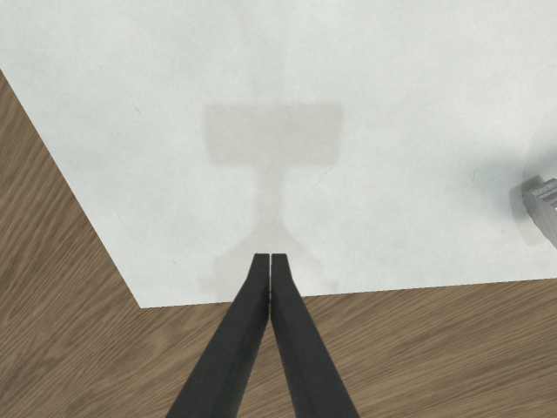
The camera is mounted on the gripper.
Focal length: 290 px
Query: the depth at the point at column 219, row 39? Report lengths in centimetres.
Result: 14.0 cm
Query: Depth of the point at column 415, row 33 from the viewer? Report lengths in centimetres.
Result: 13.4 cm
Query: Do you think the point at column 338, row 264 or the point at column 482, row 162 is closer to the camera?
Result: the point at column 482, row 162
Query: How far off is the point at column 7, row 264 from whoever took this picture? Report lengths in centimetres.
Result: 22.6 cm
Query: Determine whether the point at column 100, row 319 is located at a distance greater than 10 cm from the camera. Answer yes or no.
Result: yes
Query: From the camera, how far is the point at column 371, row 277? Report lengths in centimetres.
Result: 21.3 cm
